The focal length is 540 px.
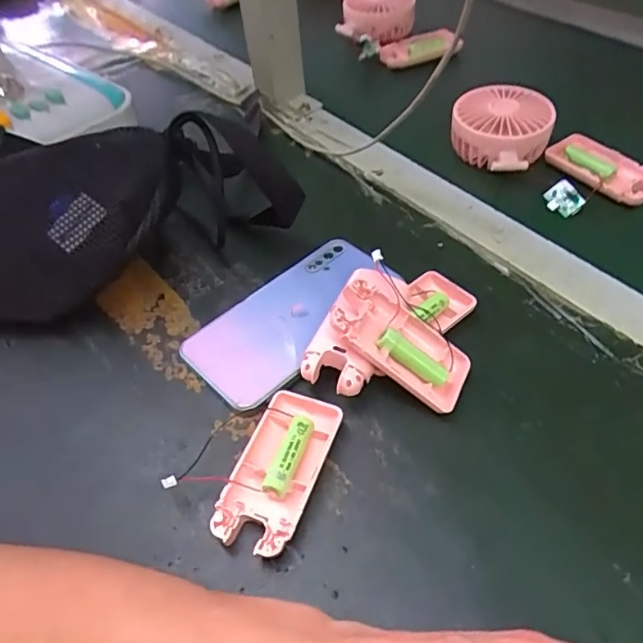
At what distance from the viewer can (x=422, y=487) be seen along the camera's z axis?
31.0 centimetres

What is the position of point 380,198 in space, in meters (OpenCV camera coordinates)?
(0.054, -0.112, 0.490)

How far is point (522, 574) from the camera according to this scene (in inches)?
10.93

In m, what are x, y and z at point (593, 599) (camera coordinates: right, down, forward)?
(0.134, 0.137, 0.267)

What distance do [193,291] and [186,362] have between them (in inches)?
3.03

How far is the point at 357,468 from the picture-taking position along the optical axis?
320 mm

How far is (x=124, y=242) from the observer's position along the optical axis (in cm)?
38.8

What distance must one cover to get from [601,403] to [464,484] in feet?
0.346

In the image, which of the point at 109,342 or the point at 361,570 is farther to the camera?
the point at 109,342

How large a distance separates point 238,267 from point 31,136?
26.4 centimetres

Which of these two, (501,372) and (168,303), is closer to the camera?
(501,372)

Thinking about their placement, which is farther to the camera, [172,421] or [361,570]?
[172,421]

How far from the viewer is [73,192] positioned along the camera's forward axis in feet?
1.249

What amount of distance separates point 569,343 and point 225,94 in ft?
1.693

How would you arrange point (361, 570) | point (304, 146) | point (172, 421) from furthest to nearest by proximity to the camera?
point (304, 146), point (172, 421), point (361, 570)

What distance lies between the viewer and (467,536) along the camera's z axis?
292 millimetres

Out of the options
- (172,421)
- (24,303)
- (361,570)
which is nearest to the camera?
(361,570)

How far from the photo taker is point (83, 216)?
0.385 metres

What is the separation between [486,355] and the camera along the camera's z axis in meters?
0.357

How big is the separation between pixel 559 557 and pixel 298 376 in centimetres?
17.8

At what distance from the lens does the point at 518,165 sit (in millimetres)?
475

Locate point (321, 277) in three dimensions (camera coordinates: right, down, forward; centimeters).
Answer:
(0.0, -3.3, 41.2)

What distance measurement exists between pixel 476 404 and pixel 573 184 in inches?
9.23
